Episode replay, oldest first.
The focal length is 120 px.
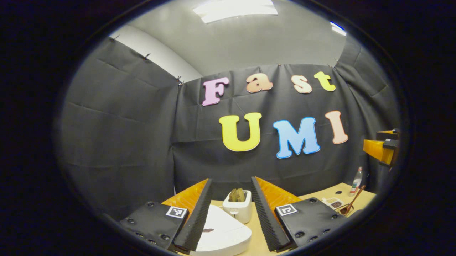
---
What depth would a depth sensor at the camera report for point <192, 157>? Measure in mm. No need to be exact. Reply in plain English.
That's 983 millimeters.

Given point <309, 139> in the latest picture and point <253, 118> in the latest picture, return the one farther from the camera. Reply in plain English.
It's point <253, 118> in the latest picture.

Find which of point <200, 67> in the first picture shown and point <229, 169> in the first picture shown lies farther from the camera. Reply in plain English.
Point <200, 67> in the first picture shown is deeper.

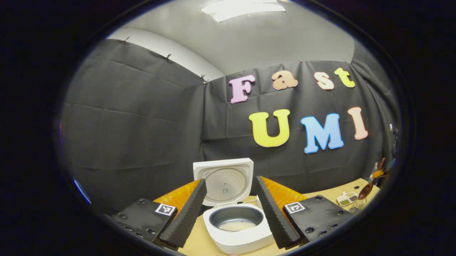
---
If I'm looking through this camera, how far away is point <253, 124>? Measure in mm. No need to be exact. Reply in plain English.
The depth is 973 millimeters.

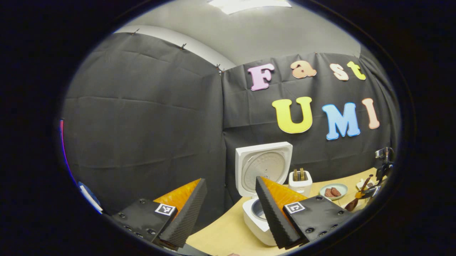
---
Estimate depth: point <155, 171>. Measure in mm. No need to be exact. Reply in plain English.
I'd say 563 millimeters.

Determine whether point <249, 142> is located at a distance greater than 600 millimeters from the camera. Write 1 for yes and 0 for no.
1

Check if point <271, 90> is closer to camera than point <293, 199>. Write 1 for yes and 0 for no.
0

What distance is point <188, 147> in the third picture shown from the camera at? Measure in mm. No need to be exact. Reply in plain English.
I'd say 833 millimeters.

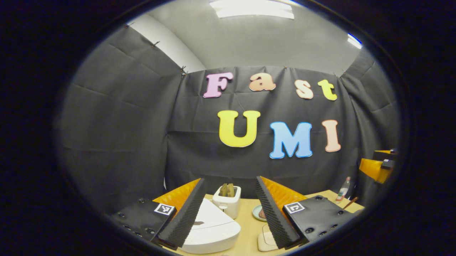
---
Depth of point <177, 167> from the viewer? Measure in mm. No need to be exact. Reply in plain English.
Point <177, 167> sits about 965 millimeters away.

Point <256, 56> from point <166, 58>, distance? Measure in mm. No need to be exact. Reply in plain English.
1987 millimeters or so.

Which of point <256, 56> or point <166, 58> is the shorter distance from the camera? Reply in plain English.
Point <166, 58> sits closer.

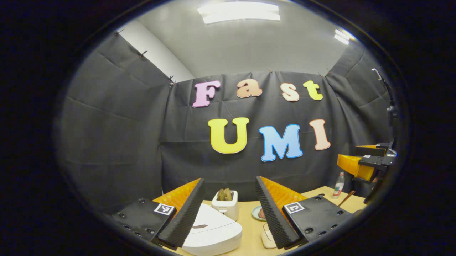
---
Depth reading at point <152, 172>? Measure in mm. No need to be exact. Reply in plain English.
841 millimeters or so.

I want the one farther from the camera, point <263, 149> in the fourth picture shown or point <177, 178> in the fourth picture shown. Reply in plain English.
That's point <177, 178> in the fourth picture shown.

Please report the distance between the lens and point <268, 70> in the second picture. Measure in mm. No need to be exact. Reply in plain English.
It's 1033 millimeters away.

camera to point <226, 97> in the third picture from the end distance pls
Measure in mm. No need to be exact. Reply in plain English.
The depth is 1278 millimeters.

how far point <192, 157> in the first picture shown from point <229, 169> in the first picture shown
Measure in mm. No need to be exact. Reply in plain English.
Estimated: 380 millimeters.

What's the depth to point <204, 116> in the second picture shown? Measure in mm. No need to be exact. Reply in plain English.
Point <204, 116> in the second picture shown sits about 1312 millimeters away.

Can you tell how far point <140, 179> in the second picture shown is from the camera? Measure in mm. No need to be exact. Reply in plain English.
Close to 543 millimeters.

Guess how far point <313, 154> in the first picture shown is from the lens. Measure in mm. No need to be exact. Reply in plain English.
About 624 millimeters from the camera.

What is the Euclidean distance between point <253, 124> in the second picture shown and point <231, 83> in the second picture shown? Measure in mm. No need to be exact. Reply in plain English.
Somewhere around 638 millimeters.

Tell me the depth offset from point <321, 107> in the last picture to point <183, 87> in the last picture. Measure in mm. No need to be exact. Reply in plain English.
502 millimeters behind.

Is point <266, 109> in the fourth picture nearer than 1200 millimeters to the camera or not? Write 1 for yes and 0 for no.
1

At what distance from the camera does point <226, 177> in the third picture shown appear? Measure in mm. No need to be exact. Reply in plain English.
Maybe 1140 millimeters.

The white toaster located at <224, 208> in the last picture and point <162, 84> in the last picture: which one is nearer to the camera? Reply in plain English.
That's the white toaster located at <224, 208> in the last picture.

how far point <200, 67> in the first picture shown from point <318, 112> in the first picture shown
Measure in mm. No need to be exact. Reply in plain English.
2947 millimeters

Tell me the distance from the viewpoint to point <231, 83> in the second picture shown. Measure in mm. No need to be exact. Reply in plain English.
I'd say 1233 millimeters.

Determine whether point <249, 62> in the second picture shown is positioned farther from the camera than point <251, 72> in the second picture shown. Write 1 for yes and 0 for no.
1

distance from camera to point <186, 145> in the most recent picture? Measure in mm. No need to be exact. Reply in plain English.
Maybe 988 millimeters.

